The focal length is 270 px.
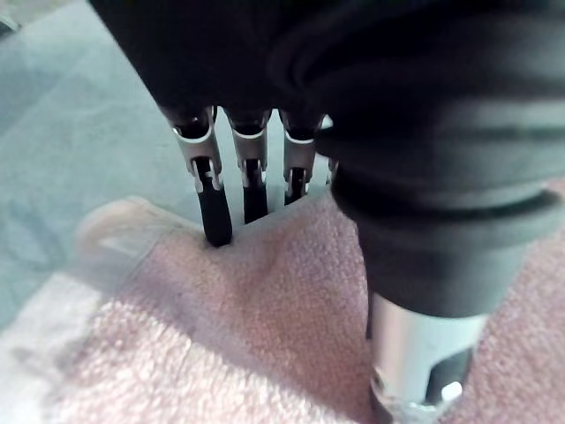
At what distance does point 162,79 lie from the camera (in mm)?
75

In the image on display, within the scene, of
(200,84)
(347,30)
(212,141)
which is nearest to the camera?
(347,30)

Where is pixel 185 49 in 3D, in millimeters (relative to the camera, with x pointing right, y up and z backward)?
(-25, 41, -65)

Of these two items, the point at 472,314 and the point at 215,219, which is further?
the point at 215,219

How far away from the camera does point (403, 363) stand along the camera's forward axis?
7.6 centimetres

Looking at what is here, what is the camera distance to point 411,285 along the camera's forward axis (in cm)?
6.5

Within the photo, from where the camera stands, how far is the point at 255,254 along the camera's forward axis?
0.124 metres

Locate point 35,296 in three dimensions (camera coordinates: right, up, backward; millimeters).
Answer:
(-131, -39, -136)

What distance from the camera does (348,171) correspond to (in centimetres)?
6.3

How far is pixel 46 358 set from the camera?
0.385 feet

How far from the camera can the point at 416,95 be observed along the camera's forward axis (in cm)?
4.8

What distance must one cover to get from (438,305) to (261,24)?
7.4cm

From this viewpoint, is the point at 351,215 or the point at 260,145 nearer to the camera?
the point at 351,215

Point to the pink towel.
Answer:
(221, 335)

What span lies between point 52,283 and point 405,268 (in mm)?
169

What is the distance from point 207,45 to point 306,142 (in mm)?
61

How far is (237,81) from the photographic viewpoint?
0.072 meters
